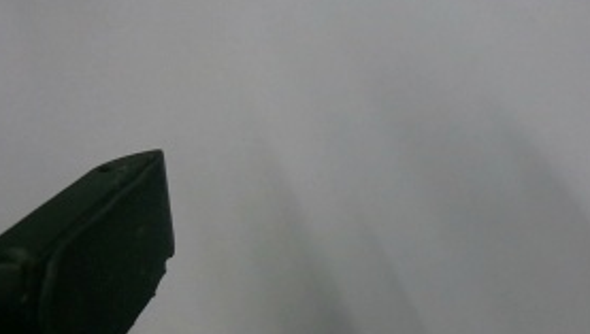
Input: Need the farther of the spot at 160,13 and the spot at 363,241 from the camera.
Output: the spot at 160,13
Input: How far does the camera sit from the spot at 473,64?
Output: 18.7 centimetres
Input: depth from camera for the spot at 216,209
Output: 17.1 centimetres
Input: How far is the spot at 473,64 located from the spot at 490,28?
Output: 2.3 centimetres
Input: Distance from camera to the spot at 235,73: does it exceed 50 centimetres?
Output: no
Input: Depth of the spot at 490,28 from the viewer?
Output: 19.4 centimetres
